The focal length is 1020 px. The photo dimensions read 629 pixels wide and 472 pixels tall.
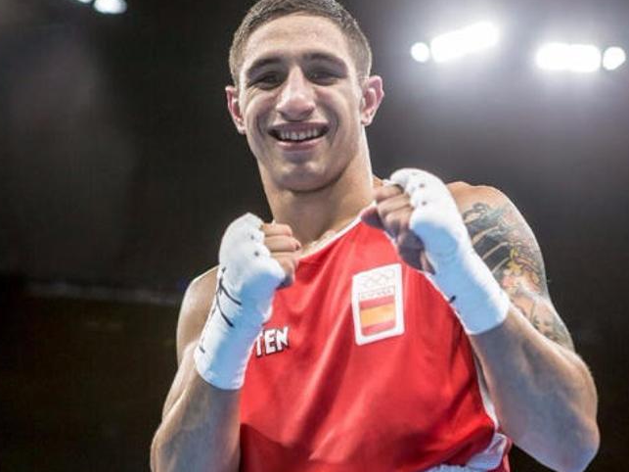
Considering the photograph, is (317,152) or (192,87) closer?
(317,152)

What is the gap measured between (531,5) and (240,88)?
3592 mm

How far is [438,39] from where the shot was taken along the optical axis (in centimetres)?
535

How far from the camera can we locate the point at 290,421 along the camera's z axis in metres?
1.56

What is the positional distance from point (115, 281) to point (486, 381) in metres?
4.59

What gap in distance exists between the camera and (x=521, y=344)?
1403mm

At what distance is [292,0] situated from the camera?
6.34 feet

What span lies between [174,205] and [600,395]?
2840mm

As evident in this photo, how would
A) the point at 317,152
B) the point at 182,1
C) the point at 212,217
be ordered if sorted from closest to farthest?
the point at 317,152, the point at 182,1, the point at 212,217

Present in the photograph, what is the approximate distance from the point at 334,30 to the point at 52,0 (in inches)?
137

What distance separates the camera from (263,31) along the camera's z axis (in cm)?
188

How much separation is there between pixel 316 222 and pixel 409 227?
1.70ft

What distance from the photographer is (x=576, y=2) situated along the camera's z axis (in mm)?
5073

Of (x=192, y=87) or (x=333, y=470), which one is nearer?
(x=333, y=470)

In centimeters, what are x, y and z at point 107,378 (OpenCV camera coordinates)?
(-124, 85, 608)

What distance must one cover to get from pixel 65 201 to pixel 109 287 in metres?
0.61

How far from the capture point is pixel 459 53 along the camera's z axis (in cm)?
540

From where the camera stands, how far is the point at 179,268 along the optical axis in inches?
234

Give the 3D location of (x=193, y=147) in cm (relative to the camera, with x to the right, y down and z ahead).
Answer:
(-68, -50, 570)

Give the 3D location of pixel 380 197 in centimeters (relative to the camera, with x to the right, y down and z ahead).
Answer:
(9, -5, 140)

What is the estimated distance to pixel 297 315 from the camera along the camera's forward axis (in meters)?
1.66

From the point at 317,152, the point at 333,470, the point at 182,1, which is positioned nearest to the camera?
the point at 333,470

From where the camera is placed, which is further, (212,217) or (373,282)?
(212,217)
